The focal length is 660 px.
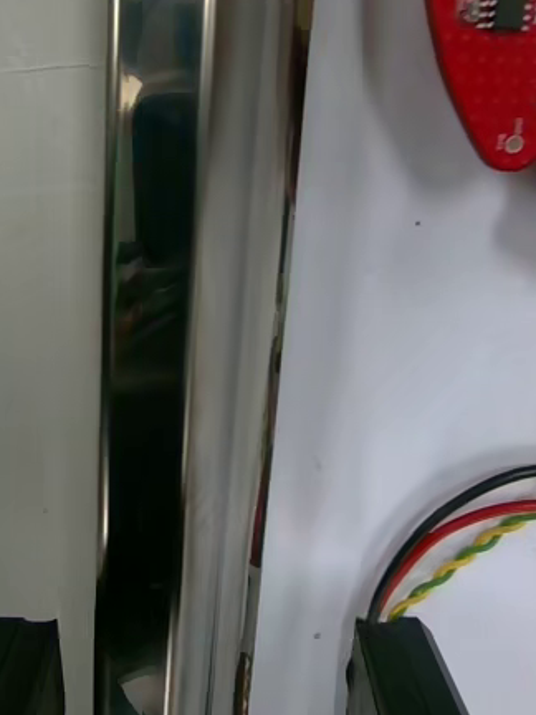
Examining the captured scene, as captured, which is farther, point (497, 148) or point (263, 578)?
point (263, 578)

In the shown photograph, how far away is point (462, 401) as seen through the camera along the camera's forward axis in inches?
4.44

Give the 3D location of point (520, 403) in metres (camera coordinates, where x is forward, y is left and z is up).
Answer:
(0.113, -0.042, -0.007)

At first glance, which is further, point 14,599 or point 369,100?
point 14,599

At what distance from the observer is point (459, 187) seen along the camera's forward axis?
0.102 metres

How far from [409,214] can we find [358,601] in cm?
7.1

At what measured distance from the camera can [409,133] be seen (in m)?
0.099

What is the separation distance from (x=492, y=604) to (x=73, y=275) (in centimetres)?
9.6

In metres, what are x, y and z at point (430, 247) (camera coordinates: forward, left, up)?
(0.104, -0.025, 0.017)

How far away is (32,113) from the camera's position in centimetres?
9.4

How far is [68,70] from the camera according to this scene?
3.65 inches

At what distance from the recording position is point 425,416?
0.372 feet

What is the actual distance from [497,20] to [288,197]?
36 mm

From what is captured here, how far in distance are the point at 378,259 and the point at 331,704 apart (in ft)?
0.289

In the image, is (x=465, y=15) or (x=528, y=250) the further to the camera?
(x=528, y=250)

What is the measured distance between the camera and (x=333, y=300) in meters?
0.107

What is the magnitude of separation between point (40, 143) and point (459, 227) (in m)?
0.066

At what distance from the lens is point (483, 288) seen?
107 mm

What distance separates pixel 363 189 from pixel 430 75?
0.75 inches

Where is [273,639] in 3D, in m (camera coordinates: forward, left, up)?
(0.127, -0.001, -0.053)

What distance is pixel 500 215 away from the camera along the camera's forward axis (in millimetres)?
103
